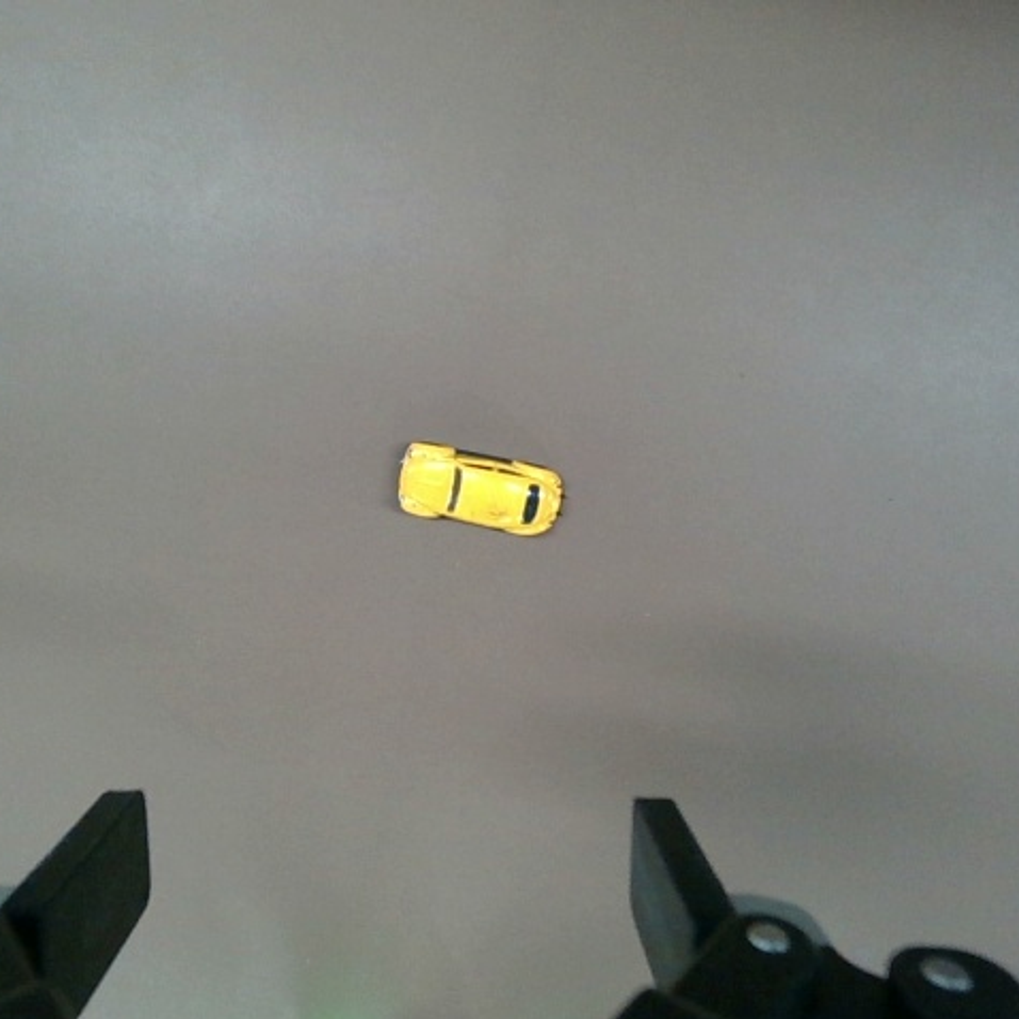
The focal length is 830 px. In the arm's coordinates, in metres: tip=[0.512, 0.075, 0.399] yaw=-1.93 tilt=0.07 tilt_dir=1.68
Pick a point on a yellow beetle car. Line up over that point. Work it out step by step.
Yellow beetle car: at (476, 489)
Where the gripper would land: (464, 521)
Offset right in the image ≈ 0.008 m
Offset up in the image ≈ 0.023 m
Image right, in the arm's axes = (cos(yaw), sin(yaw)) = (cos(-1.93), sin(-1.93)) = (-0.352, -0.936)
Image up, in the arm's axes = (-sin(yaw), cos(yaw)) = (0.936, -0.352)
Move = offset right × image right + offset up × image up = 0.008 × (-0.352, -0.936) + 0.023 × (0.936, -0.352) = (0.019, -0.016) m
Target = tip + move = (0.512, 0.075) + (0.019, -0.016) = (0.531, 0.059) m
Length of the move = √(0.019² + (-0.016)²) = 0.025 m
Lined up to begin with (within 0.02 m)? 0.025 ≥ 0.02, so no
